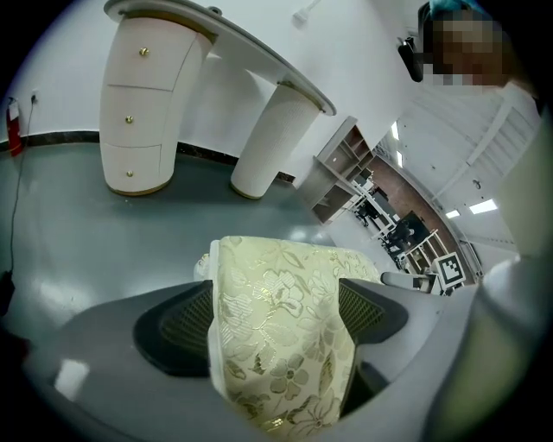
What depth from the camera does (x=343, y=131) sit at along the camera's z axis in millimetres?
1163

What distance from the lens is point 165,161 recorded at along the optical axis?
0.469m

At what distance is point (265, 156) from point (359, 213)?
4.320 metres

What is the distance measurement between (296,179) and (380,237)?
432.2 centimetres

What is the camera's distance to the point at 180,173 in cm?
68.5

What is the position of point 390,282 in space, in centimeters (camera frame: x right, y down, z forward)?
(21.8, 12.3, 18.8)

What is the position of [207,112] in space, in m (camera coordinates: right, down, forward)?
(-0.475, -0.734, 0.688)

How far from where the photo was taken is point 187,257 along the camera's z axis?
43.2 cm

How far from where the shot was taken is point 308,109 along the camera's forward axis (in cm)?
54.0

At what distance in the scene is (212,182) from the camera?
2.650 ft

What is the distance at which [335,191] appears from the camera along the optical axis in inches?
71.15

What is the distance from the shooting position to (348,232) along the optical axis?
249.8 centimetres

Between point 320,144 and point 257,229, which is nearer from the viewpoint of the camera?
point 257,229

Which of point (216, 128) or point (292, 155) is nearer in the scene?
point (216, 128)

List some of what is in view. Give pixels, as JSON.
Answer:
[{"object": "dressing table", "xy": [143, 94]}]

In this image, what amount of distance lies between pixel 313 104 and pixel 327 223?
1772 mm

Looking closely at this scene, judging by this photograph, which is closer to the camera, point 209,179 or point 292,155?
point 209,179

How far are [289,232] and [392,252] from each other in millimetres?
4825
